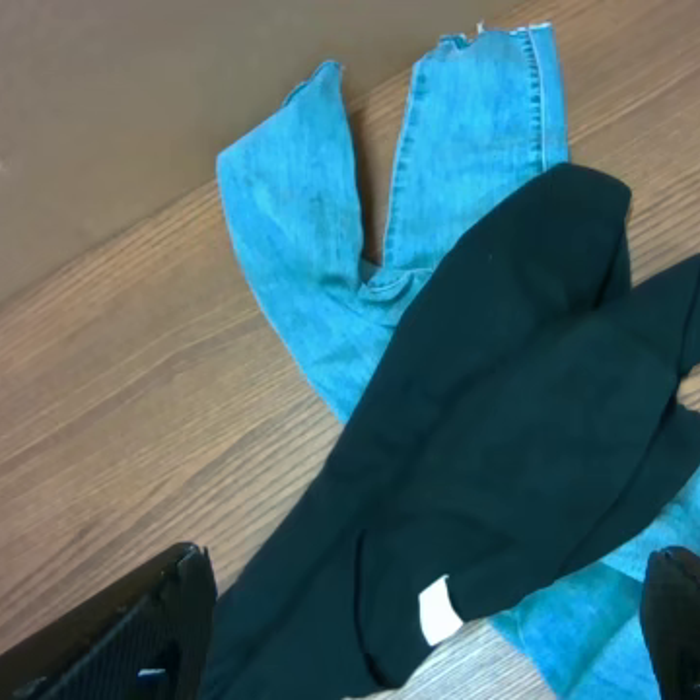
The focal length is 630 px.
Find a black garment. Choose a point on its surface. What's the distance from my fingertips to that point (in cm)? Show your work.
Where the fingertips would meet: at (424, 578), depth: about 9.5 cm
Black garment: at (520, 448), depth: about 41.9 cm
Forward = object depth - fingertip depth = 41.9 - 9.5 = 32.4 cm
Right of the fingertips: about 6.3 cm
Down from the fingertips: about 3.2 cm
Straight-line distance = sqrt(forward^2 + right^2 + down^2) = sqrt(32.4^2 + 6.3^2 + 3.2^2) = 33.2 cm
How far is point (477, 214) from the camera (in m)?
0.526
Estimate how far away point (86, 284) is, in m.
0.611
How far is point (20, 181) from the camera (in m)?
0.524
